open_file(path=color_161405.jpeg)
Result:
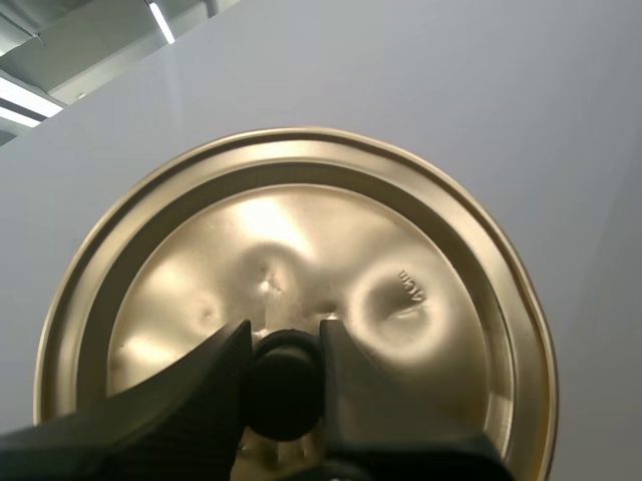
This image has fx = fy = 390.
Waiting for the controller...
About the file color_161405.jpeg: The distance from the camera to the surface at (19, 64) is 1282 mm.
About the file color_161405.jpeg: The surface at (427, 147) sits 404 mm from the camera.
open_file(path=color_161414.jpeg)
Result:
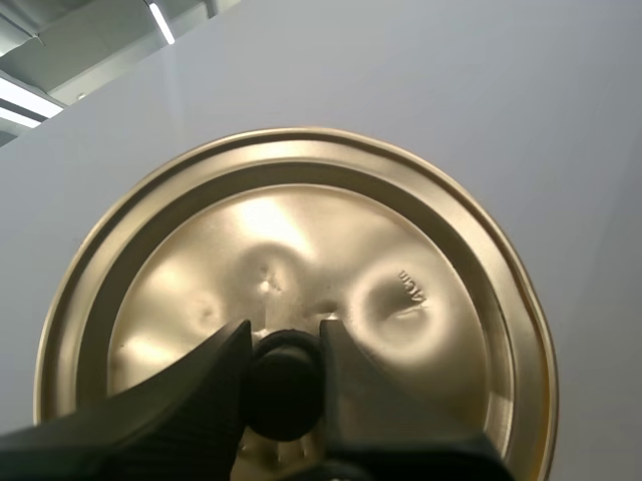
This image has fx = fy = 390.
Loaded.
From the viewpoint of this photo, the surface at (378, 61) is 394 mm away.
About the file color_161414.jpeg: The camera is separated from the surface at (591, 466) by 488 mm.
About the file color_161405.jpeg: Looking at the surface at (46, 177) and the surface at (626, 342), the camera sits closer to the surface at (46, 177).
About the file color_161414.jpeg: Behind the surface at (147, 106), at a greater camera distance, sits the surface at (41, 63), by 923 mm.
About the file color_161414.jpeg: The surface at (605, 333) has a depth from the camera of 467 mm.
